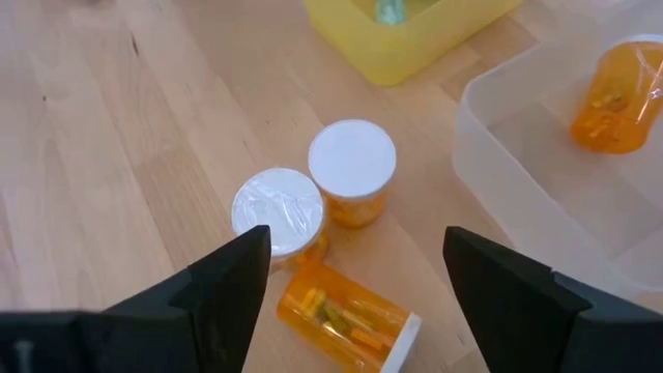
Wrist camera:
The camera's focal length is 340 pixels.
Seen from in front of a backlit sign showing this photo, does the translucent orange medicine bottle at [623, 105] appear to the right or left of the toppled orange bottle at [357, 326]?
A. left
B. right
B

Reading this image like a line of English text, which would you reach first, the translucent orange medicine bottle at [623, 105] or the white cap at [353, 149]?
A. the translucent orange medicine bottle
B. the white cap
B

